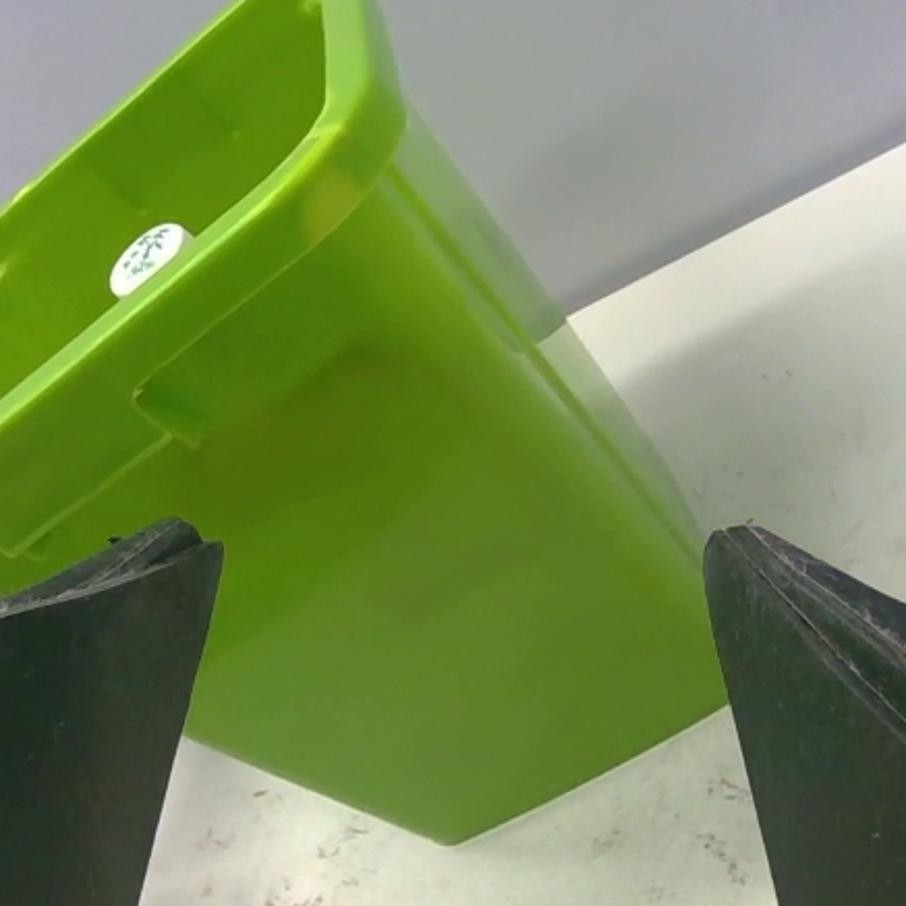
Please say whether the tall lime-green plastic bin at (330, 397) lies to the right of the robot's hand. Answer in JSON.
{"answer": false}
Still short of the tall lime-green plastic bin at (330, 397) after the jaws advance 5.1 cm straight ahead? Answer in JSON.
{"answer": true}
